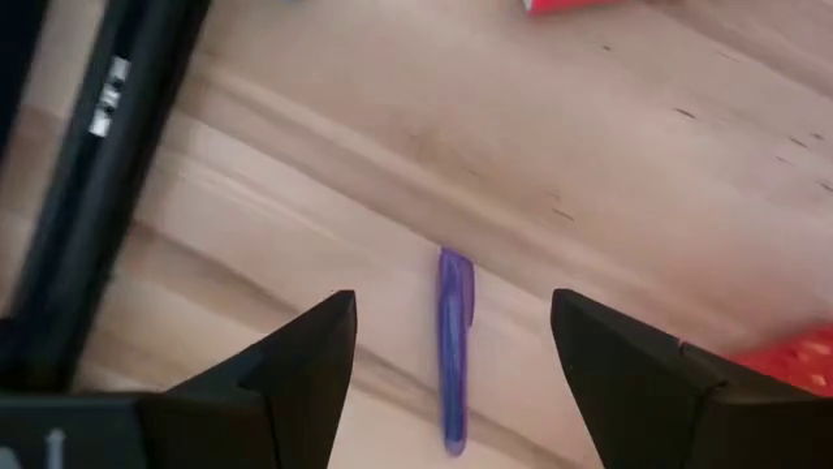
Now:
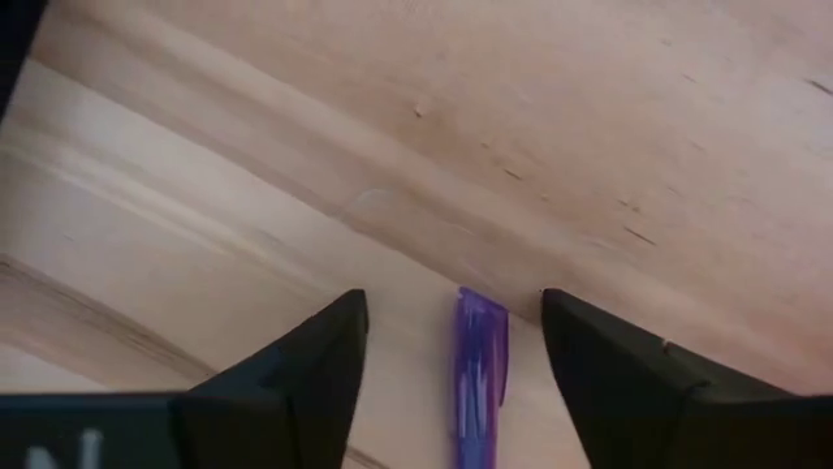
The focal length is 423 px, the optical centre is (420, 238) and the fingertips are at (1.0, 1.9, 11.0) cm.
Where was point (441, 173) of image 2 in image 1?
[428, 174]
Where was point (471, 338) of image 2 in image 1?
[448, 282]
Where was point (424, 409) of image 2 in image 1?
[419, 328]
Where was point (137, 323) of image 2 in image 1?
[236, 271]
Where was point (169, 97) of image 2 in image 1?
[258, 129]
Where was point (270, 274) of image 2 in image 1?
[320, 239]
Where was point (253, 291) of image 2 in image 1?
[310, 250]
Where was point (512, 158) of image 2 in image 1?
[475, 163]
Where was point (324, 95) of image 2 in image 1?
[354, 126]
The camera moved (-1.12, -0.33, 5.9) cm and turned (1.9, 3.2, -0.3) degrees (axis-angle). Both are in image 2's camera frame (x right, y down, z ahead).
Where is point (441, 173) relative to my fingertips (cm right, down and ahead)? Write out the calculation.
Match in image 1: (428, 174)
Lens distortion: small
Without the rotation = (428, 174) rotated by (-1.9, -3.2, 0.3) degrees = (405, 188)
Parallax in x = 405 − 441 = -36 px
Pixels from centre = 405 − 420 = -15 px
Depth = (focal length × move right − pixels from centre × move ahead) ÷ parallax = (423 × (-1.12) − (-15) × 5.9) ÷ (-36) = (-473.76 − (-88.5)) ÷ (-36) = -385.26 ÷ (-36) = 10.7 cm
Right of the camera = (x − centre x) × depth ÷ focal length = (441 − 420) × 10.7 ÷ 423 = 0.5 cm
Down from the camera = (y − centre y) × depth ÷ focal length = (173 − 238) × 10.7 ÷ 423 = -1.6 cm
Offset = (right, down, depth) − fingertips = (0.5, -1.6, 10.7) − (1.0, 1.9, 11.0) = (-0.5, -3.5, -0.3) cm
If I closed now, would that point be between the fingertips? no
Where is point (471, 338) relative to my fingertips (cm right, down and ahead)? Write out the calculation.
Match in image 1: (448, 282)
Lens distortion: small
Without the rotation = (448, 282) rotated by (-1.9, -3.2, 0.3) degrees = (424, 296)
Parallax in x = 424 − 471 = -47 px
Pixels from centre = 424 − 420 = 4 px
Depth = (focal length × move right − pixels from centre × move ahead) ÷ parallax = (423 × (-1.12) − 4 × 5.9) ÷ (-47) = (-473.76 − 23.6) ÷ (-47) = -497.36 ÷ (-47) = 10.6 cm
Right of the camera = (x − centre x) × depth ÷ focal length = (471 − 420) × 10.6 ÷ 423 = 1.3 cm
Down from the camera = (y − centre y) × depth ÷ focal length = (338 − 238) × 10.6 ÷ 423 = 2.5 cm
Offset = (right, down, depth) − fingertips = (1.3, 2.5, 10.6) − (1.0, 1.9, 11.0) = (0.3, 0.6, -0.4) cm
If I closed now, would that point be between the fingertips? yes
